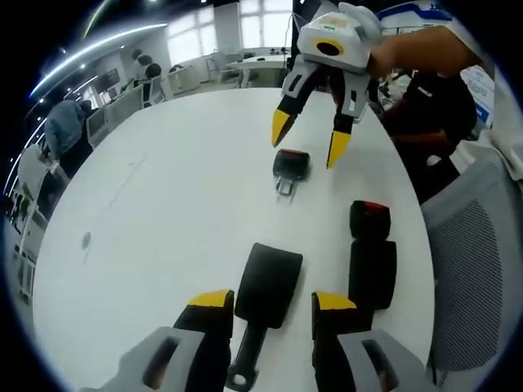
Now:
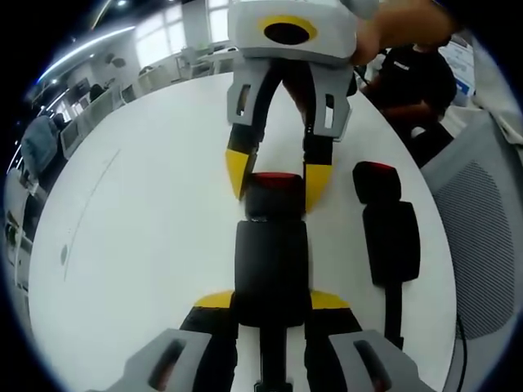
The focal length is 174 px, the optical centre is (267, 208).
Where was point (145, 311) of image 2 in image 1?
[161, 299]
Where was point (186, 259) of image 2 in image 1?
[202, 262]
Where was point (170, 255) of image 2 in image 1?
[189, 257]
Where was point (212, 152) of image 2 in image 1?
[234, 173]
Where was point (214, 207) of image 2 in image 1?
[230, 224]
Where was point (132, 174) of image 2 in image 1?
[160, 180]
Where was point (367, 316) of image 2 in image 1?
hidden
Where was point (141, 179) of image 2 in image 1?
[169, 187]
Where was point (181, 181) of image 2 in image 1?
[204, 196]
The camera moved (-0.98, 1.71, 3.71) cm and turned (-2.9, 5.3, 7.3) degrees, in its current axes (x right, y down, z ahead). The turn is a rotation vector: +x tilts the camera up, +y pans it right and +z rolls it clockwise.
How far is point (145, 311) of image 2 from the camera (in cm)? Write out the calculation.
Match in image 1: (161, 299)
Lens distortion: too large to triangulate
Depth ≈ 11.1 cm
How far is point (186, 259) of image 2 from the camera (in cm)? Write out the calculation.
Match in image 1: (202, 262)
Lens distortion: too large to triangulate
Depth ≈ 14.1 cm
